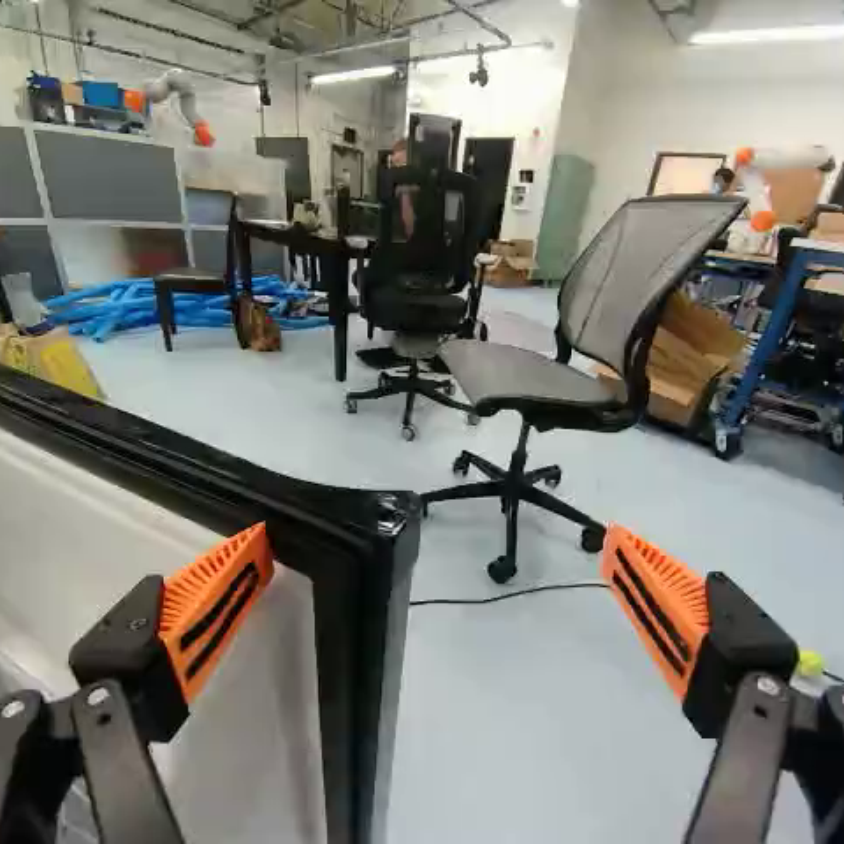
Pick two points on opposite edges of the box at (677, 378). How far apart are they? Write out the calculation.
True size ≈ 61.4 cm
Opposite edges: (657, 416), (713, 311)
Size in pixels = √((713 - 657)² + (416 - 311)²) = 119 px
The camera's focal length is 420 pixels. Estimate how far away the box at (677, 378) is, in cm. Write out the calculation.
Depth = focal length · true size / size in pixels = 420 · 61.4 / 119 = 216.7 cm
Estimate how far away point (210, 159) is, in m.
3.263
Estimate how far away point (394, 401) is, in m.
2.336
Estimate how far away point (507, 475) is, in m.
1.434
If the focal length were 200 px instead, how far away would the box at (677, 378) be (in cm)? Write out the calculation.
Depth = focal length · true size / size in pixels = 200 · 61.4 / 119 = 103.2 cm
